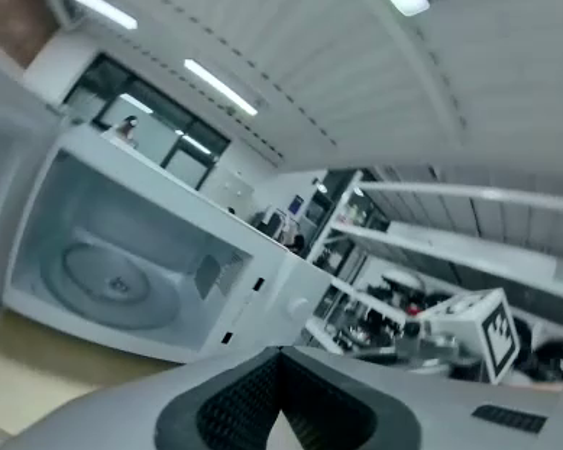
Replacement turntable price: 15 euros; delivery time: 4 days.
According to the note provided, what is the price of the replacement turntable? The replacement turntable is priced at 15 euros.
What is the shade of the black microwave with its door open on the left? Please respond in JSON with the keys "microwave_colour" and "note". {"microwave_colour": "white", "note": "The microwave is white, not black."}
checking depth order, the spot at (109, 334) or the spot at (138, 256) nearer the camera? The spot at (109, 334)
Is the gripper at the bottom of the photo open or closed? It appears closed.
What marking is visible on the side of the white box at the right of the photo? The box bears a black-and-white square marker resembling a fiducial tag.
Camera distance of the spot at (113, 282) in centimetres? 34.5 centimeters
